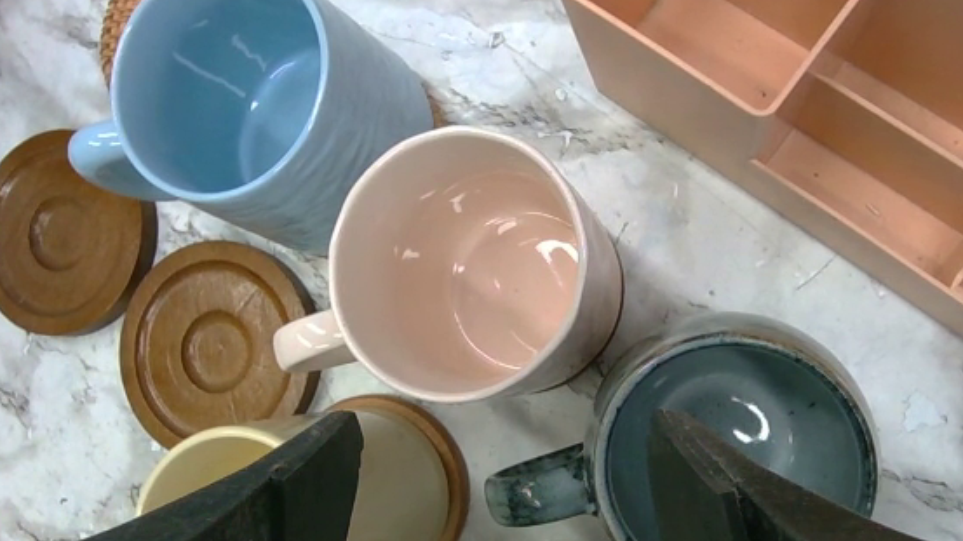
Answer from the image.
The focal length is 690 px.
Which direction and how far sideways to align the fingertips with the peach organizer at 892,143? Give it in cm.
Probably 13.0 cm to the right.
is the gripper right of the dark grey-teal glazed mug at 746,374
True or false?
false
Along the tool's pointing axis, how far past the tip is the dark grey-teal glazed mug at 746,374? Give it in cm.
About 7.9 cm along the axis.
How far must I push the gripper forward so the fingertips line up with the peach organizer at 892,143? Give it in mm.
Around 115 mm to go.
